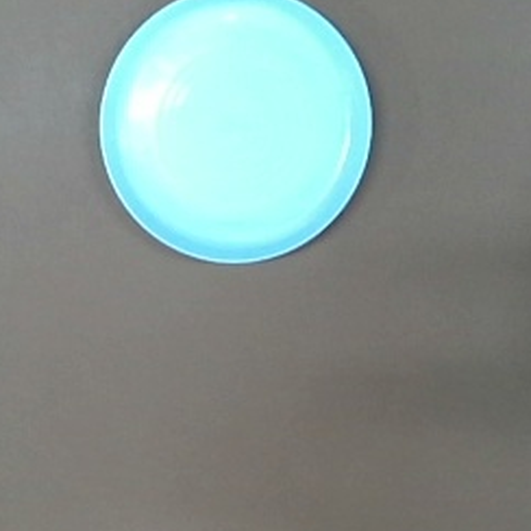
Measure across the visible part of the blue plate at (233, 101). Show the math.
Physical size ≈ 18.5 cm
Opposite edges: (101, 125), (371, 125)
Apparent size = 371 − 101 = 270 px
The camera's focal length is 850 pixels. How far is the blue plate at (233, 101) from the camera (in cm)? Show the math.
Depth = focal length × physical size / apparent size = 850 × 18.5 / 270 = 58.2 cm
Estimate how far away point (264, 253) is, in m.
0.594
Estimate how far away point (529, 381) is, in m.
0.609
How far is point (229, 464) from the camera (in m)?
0.639
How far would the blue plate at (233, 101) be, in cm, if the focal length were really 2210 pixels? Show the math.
Depth = focal length × physical size / apparent size = 2210 × 18.5 / 270 = 151.4 cm
